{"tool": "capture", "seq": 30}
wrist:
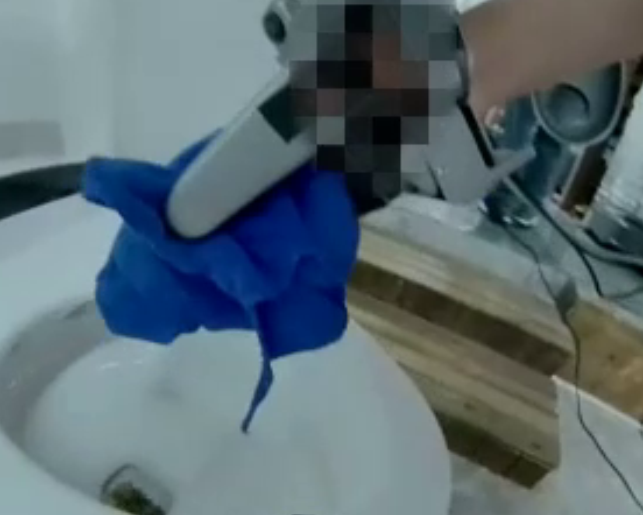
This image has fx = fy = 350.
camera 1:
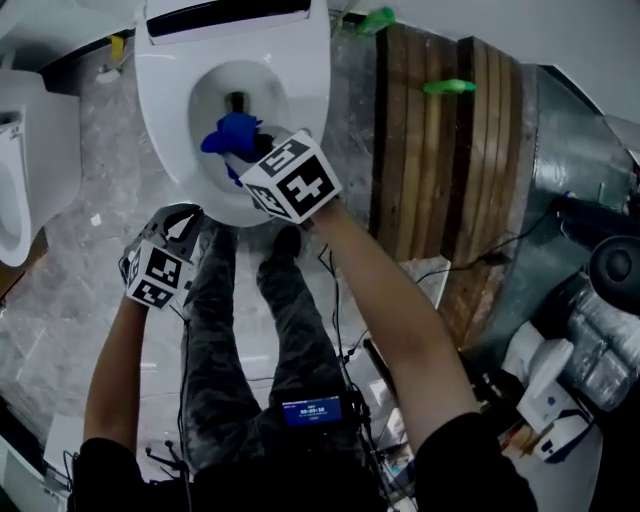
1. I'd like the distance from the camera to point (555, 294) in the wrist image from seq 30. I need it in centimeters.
It's about 109.3 cm away.
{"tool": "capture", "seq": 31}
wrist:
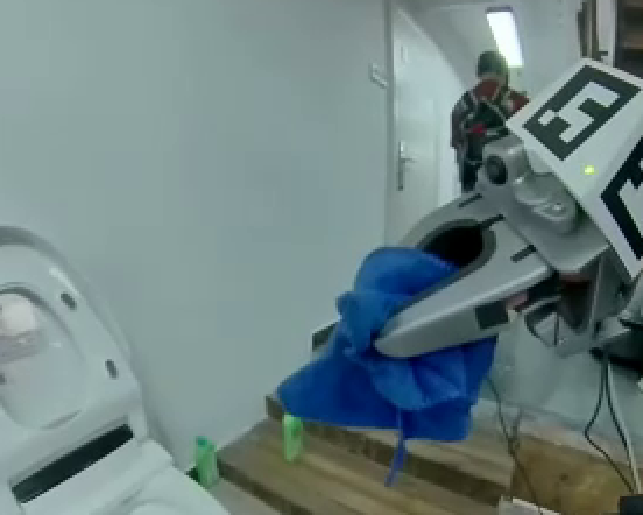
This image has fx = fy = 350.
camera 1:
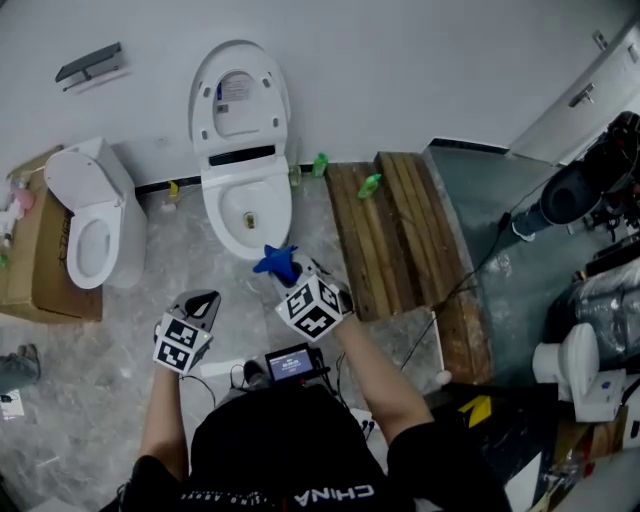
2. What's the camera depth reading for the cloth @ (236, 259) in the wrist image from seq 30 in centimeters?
The cloth @ (236, 259) in the wrist image from seq 30 sits about 14.8 cm away.
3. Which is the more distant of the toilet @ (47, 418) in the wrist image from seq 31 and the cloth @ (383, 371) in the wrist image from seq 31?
The toilet lies farther out.
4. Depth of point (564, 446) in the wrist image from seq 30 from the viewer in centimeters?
Estimated at 75.8 cm.
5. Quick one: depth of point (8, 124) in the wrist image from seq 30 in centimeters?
Around 32.8 cm.
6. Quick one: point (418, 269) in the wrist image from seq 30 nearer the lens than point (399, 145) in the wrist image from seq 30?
no
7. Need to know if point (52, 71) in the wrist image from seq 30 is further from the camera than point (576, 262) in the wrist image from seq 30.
no
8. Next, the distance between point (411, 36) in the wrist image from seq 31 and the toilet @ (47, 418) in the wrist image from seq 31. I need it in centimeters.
Approximately 307.5 cm.
